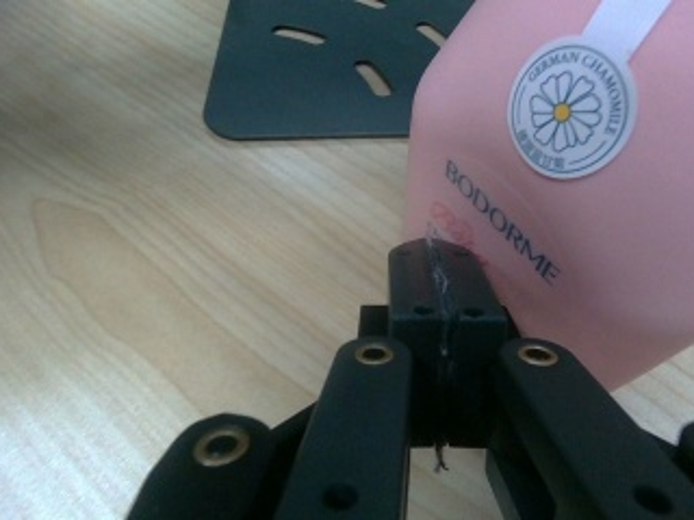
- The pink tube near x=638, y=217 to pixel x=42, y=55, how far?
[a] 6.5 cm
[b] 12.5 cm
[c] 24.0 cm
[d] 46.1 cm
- [c] 24.0 cm
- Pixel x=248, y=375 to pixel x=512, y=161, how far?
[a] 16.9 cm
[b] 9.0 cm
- [b] 9.0 cm
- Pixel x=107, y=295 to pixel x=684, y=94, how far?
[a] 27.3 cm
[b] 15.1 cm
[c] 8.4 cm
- [b] 15.1 cm
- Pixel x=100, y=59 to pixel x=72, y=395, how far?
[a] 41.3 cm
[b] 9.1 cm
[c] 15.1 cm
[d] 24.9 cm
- [c] 15.1 cm
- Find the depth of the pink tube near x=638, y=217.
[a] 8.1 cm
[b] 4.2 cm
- [a] 8.1 cm
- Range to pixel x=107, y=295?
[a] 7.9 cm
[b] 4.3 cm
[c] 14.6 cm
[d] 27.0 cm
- [c] 14.6 cm
